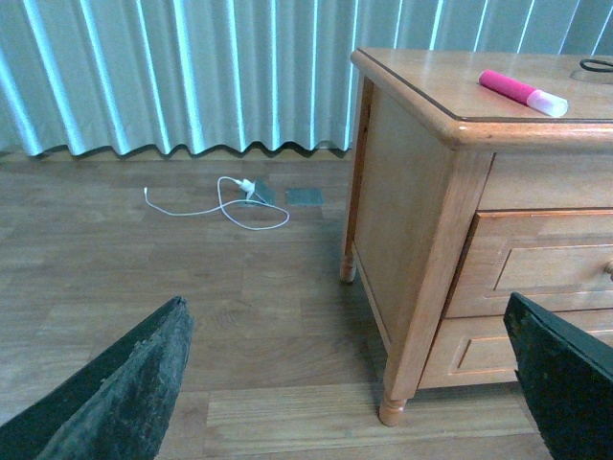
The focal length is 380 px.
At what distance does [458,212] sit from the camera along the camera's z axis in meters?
0.377

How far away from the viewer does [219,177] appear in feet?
4.402

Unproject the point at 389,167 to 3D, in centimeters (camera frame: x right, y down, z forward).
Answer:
(12.1, -9.8, 55.2)

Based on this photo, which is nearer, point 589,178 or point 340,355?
point 589,178

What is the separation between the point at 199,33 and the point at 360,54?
86.9cm

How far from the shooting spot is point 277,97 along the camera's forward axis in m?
1.410

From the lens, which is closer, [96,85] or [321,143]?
[96,85]

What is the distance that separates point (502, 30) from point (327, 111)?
65.6 centimetres

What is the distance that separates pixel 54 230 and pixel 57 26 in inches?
26.23

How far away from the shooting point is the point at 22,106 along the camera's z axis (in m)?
1.313

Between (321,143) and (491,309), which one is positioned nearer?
(491,309)

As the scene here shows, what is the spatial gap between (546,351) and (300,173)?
1.362m

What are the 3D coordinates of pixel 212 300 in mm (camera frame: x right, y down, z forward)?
(-211, 146, 859)

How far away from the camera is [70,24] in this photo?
1.195 m

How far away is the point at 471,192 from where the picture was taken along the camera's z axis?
1.194 feet

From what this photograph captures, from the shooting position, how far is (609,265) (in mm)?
442

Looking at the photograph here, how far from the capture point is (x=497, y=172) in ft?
1.165

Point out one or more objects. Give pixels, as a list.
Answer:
- table (430, 81)
